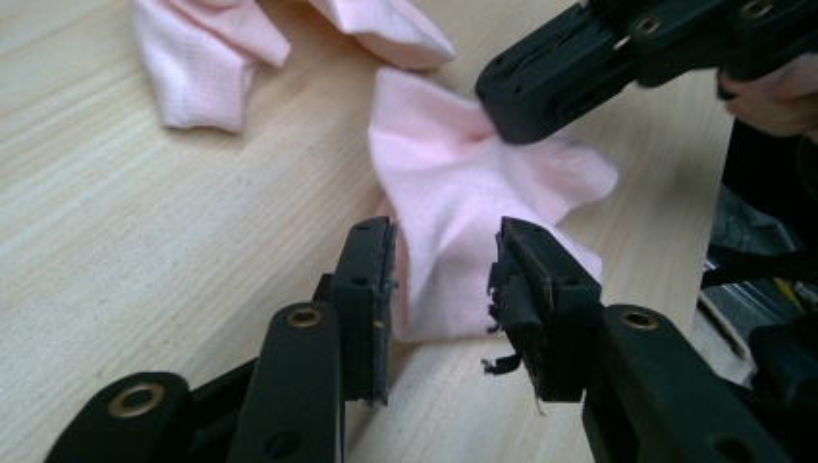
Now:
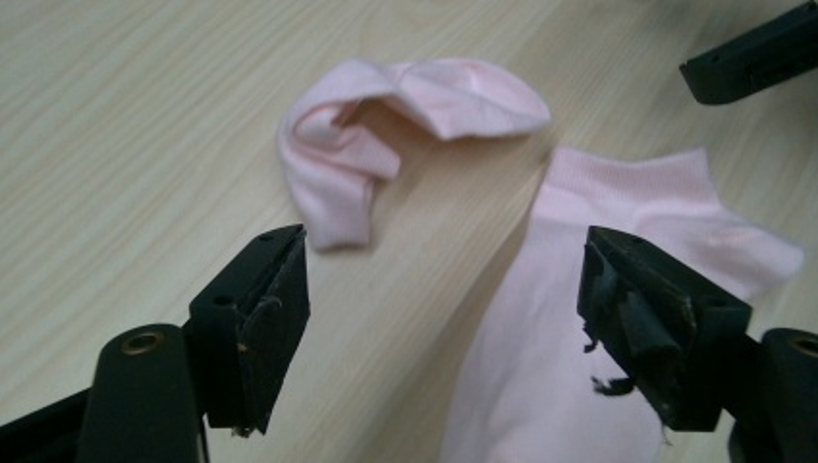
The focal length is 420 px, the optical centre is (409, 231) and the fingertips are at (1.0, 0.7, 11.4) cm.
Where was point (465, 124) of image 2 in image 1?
[371, 21]
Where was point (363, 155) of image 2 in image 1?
[247, 26]
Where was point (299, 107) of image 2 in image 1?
out of view
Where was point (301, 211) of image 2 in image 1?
[150, 72]
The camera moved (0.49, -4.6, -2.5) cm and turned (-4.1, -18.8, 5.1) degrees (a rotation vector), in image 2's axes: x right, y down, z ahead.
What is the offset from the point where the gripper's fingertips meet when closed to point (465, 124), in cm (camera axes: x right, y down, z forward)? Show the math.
In image 1: (371, 21)
Lens distortion: small
Without the rotation = (371, 21) rotated by (4.1, 18.8, -5.1) degrees = (491, -24)
Disparity in y = -24 - 124 = -148 px
Pixels from centre = -24 - 231 = -255 px
Depth = (focal length * move down - pixels from centre * move ahead) / disparity = (420 * (-4.6) - (-255) * (-2.5)) / (-148) = (-1932 - 637.5) / (-148) = -2569.5 / (-148) = 17.4 cm
Right of the camera = (x - centre x) * depth / focal length = (465 - 409) * 17.4 / 420 = 2.3 cm
Down from the camera = (y - centre y) * depth / focal length = (124 - 231) * 17.4 / 420 = -4.4 cm
Offset = (right, down, depth) - fingertips = (2.3, -4.4, 17.4) - (1.0, 0.7, 11.4) = (1.3, -5.1, 6.0) cm
Would closing now pinch that exact spot? no
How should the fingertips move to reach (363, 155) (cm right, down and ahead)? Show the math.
In image 1: (247, 26)
Lens distortion: small
Without the rotation = (247, 26) rotated by (4.1, 18.8, -5.1) degrees = (371, 13)
Disparity in y = 13 - 155 = -142 px
Pixels from centre = 13 - 231 = -218 px
Depth = (focal length * move down - pixels from centre * move ahead) / disparity = (420 * (-4.6) - (-218) * (-2.5)) / (-142) = (-1932 - 545) / (-142) = -2477 / (-142) = 17.4 cm
Right of the camera = (x - centre x) * depth / focal length = (363 - 409) * 17.4 / 420 = -1.9 cm
Down from the camera = (y - centre y) * depth / focal length = (155 - 231) * 17.4 / 420 = -3.1 cm
Offset = (right, down, depth) - fingertips = (-1.9, -3.1, 17.4) - (1.0, 0.7, 11.4) = (-2.9, -3.8, 6.0) cm
Would closing now pinch that exact spot? no
